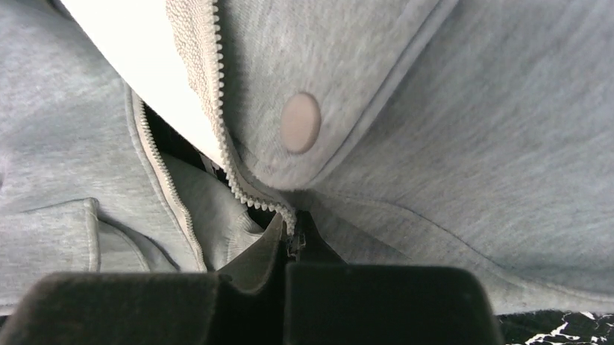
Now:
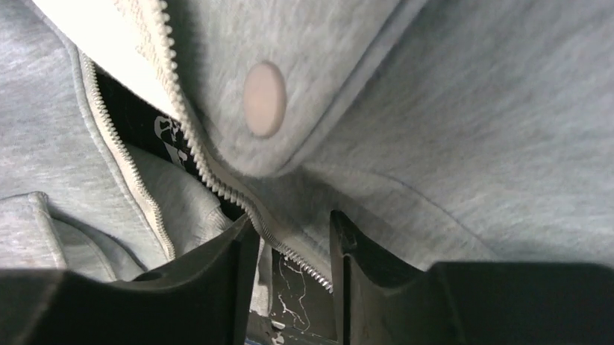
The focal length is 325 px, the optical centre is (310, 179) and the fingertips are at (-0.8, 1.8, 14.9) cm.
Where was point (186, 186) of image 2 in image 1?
[217, 193]
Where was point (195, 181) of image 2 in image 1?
[226, 189]
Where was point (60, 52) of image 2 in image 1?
[116, 81]
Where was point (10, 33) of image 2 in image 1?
[80, 67]
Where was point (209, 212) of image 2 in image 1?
[237, 216]
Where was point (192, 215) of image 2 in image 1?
[222, 218]
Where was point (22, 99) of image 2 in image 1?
[84, 120]
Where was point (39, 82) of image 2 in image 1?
[98, 106]
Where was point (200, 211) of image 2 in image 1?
[230, 214]
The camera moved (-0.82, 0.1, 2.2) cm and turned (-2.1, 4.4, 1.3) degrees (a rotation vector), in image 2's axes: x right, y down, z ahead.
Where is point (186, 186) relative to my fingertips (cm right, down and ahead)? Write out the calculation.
Same point in image 1: (217, 193)
Lens distortion: small
Corrected for the turn = (217, 193) rotated by (2.1, -4.4, -1.3) degrees = (190, 184)
Parallax in x = 190 - 186 = 4 px, too small to triangulate
Depth ≈ 24.0 cm
Right of the camera = (x - centre x) · depth / focal length = (186 - 310) · 24.0 / 325 = -9.2 cm
Down from the camera = (y - centre y) · depth / focal length = (186 - 179) · 24.0 / 325 = 0.5 cm
Offset = (right, down, depth) - fingertips = (-9.2, 0.5, 24.0) - (-0.8, 1.8, 14.9) = (-8.4, -1.3, 9.1) cm
Would closing now pinch that exact spot? no
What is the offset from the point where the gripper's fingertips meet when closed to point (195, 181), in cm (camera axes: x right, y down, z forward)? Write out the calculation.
Same point in image 1: (226, 189)
Lens distortion: small
Corrected for the turn = (226, 189) rotated by (2.1, -4.4, -1.3) degrees = (199, 179)
Parallax in x = 199 - 195 = 4 px, too small to triangulate
Depth ≈ 24.1 cm
Right of the camera = (x - centre x) · depth / focal length = (195 - 310) · 24.1 / 325 = -8.5 cm
Down from the camera = (y - centre y) · depth / focal length = (181 - 179) · 24.1 / 325 = 0.1 cm
Offset = (right, down, depth) - fingertips = (-8.5, 0.1, 24.1) - (-0.8, 1.8, 14.9) = (-7.7, -1.7, 9.2) cm
Would closing now pinch that exact spot? no
